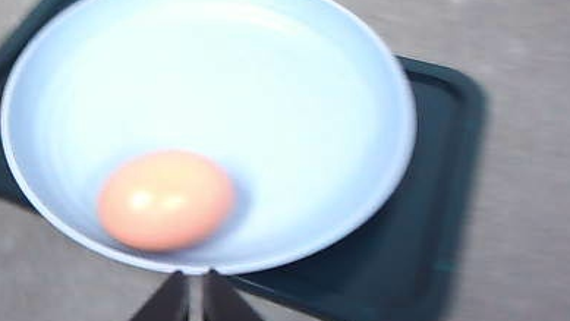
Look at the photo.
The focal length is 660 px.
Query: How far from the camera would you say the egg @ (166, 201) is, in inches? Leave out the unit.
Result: 10.7
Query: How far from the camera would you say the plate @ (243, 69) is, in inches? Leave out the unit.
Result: 14.5
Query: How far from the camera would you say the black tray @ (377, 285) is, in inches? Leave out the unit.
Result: 11.3
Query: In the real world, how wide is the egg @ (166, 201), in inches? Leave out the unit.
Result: 1.6
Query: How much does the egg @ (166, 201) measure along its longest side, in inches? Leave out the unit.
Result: 2.3
